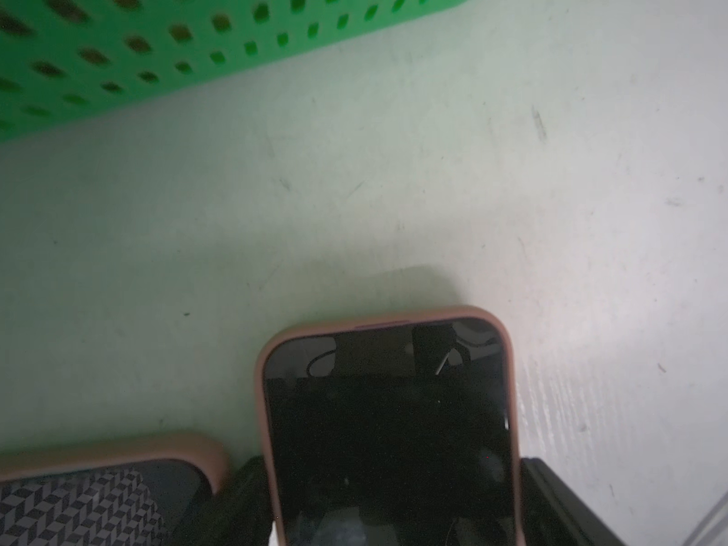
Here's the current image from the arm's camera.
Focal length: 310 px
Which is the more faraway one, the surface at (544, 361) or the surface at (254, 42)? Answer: the surface at (544, 361)
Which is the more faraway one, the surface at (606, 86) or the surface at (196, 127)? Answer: the surface at (606, 86)
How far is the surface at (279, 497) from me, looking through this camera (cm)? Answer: 8.3 centimeters
